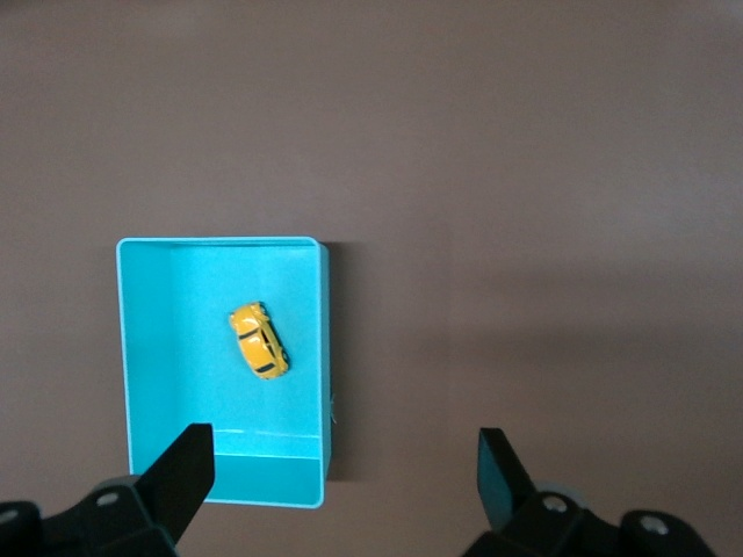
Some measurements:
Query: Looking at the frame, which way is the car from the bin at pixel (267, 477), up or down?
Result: up
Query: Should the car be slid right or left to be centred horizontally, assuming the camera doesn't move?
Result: right
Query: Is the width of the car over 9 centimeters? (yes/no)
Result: no
